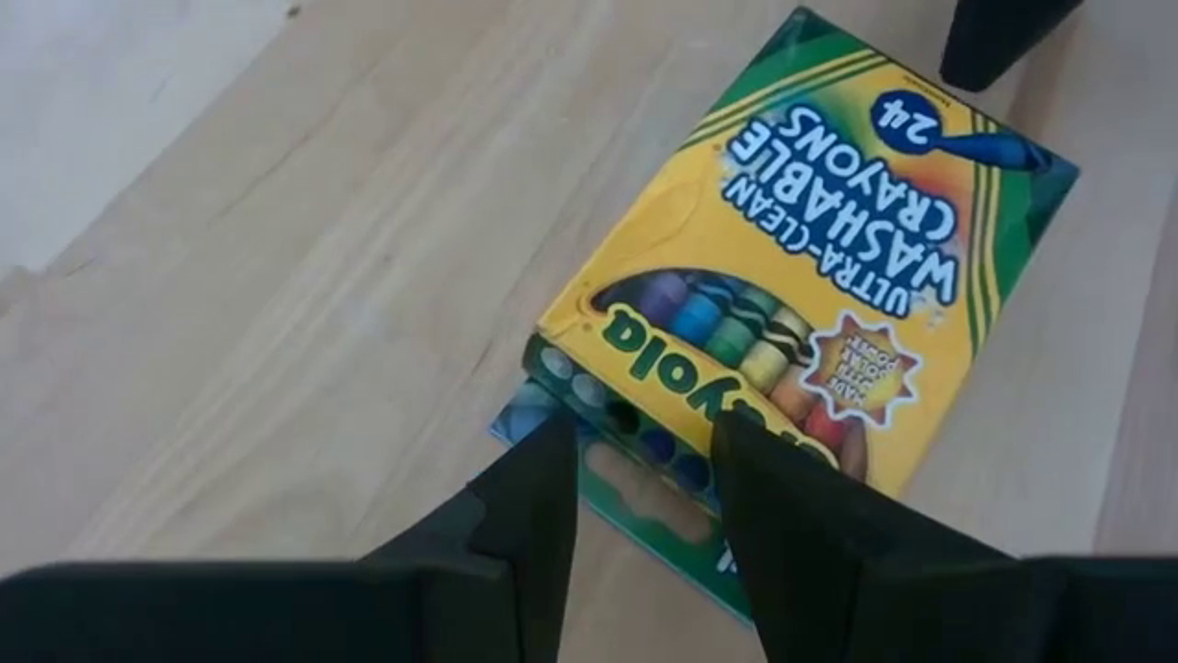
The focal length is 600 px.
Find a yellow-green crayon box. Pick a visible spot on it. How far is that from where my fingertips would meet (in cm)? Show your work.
Where the fingertips would meet: at (649, 441), depth ≈ 11.0 cm
Yellow-green crayon box: at (786, 293), depth ≈ 11.9 cm
Forward = object depth - fingertip depth = 11.9 - 11.0 = 0.9 cm
Right of the fingertips ≈ 2.8 cm
Down from the fingertips ≈ -2.8 cm
Straight-line distance = √(forward² + right² + down²) = √(0.9² + 2.8² + (-2.8)²) = 4.1 cm
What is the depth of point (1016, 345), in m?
0.142
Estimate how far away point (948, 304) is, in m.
0.120
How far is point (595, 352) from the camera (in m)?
0.114
